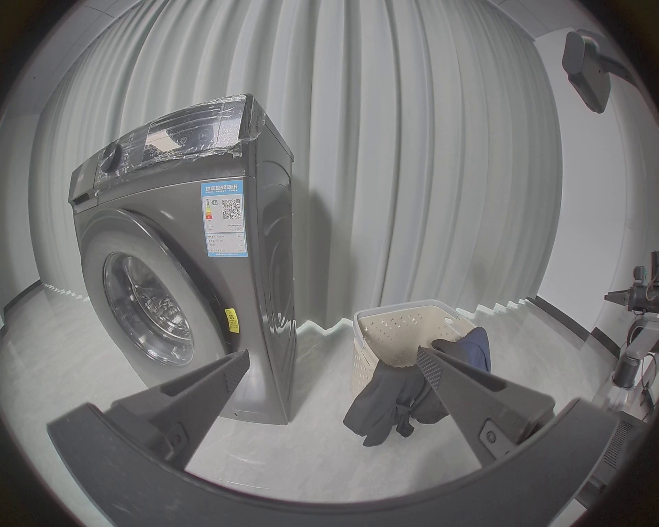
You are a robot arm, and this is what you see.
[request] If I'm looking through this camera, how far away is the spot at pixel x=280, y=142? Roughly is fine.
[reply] 36 centimeters.
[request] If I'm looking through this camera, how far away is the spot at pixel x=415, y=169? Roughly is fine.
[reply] 72 centimeters.
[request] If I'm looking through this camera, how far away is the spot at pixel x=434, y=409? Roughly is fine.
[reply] 37 centimeters.
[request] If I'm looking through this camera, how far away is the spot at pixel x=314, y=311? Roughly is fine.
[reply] 97 centimeters.
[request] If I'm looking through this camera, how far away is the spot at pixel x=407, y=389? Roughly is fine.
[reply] 33 centimeters.
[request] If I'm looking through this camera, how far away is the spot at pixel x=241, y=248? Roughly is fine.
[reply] 25 centimeters.
